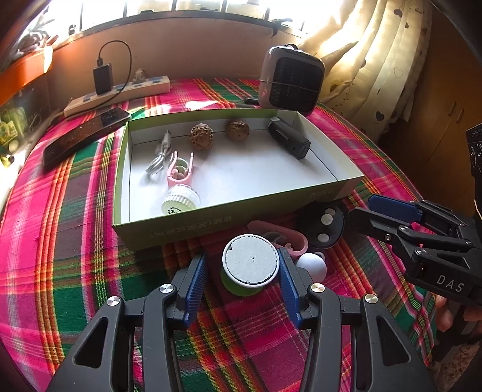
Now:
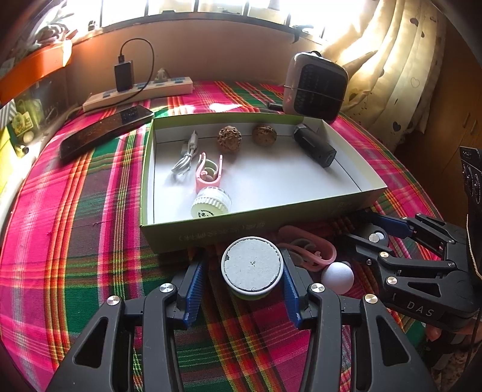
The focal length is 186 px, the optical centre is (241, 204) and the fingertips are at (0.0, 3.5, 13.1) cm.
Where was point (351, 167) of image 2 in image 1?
[327, 158]
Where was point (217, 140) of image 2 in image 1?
[190, 138]
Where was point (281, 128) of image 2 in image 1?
[254, 122]
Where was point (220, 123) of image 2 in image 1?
[193, 121]
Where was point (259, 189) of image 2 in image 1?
[231, 184]
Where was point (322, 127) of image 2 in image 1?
[297, 119]
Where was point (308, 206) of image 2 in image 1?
[275, 198]
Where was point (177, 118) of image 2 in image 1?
[151, 119]
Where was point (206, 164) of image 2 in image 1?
[178, 162]
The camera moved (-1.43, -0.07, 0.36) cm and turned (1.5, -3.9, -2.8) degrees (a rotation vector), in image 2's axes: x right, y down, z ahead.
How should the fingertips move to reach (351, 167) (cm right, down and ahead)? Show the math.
In image 1: (327, 158)
Lens distortion: too large to triangulate
Depth ≈ 21.2 cm
Right of the camera ≈ 14.6 cm
Down from the camera ≈ -4.9 cm
Offset = (right, down, depth) − fingertips = (14.6, -4.9, 21.2) − (0.0, 3.5, 13.1) = (14.6, -8.4, 8.1) cm
Between the fingers? no
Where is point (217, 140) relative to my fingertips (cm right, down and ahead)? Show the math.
In image 1: (190, 138)
Lens distortion: too large to triangulate
Depth ≈ 19.2 cm
Right of the camera ≈ -2.5 cm
Down from the camera ≈ -7.0 cm
Offset = (right, down, depth) − fingertips = (-2.5, -7.0, 19.2) − (0.0, 3.5, 13.1) = (-2.5, -10.5, 6.1) cm
Between the fingers? no
